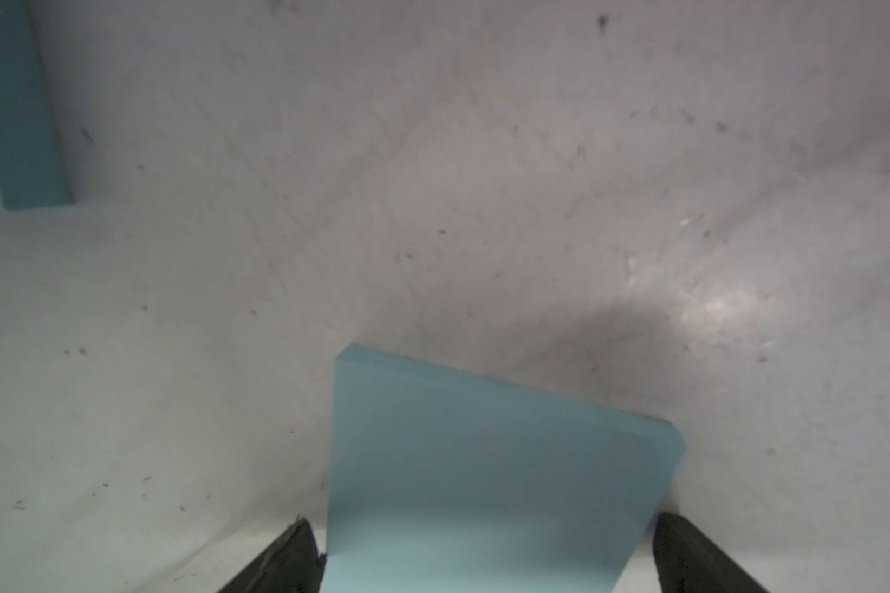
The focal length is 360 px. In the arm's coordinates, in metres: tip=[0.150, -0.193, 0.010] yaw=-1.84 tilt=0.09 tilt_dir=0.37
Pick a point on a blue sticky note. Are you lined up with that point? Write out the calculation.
Blue sticky note: pixel (499, 488)
Spot straight below the gripper: (478, 532)
Error right in the image ≈ 0.005 m
Error up in the image ≈ 0.016 m
Image right, in the arm's axes = (cos(yaw), sin(yaw)) = (cos(-1.84), sin(-1.84)) = (-0.266, -0.964)
Image up, in the arm's axes = (-sin(yaw), cos(yaw)) = (0.964, -0.266)
Move = error right · image right + error up · image up = 0.005 · (-0.266, -0.964) + 0.016 · (0.964, -0.266) = (0.014, -0.009) m
New position = tip + move = (0.150, -0.193) + (0.014, -0.009) = (0.164, -0.202) m
Length of the move = √(0.014² + (-0.009)²) = 0.017 m
Lined up (within 0.02 m)? 0.017 < 0.02, so yes
